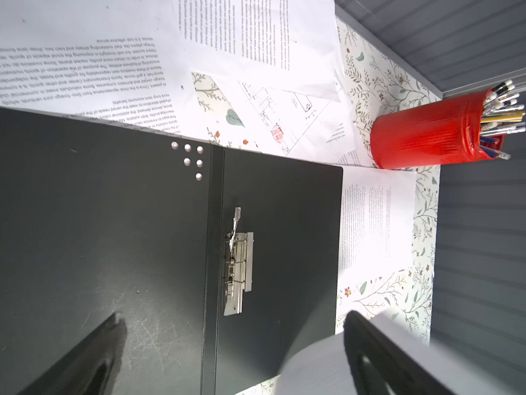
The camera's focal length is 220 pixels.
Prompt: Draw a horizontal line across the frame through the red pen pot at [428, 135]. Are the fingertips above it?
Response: no

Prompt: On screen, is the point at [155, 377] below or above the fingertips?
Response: below

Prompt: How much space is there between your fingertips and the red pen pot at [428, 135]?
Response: 44.3 cm

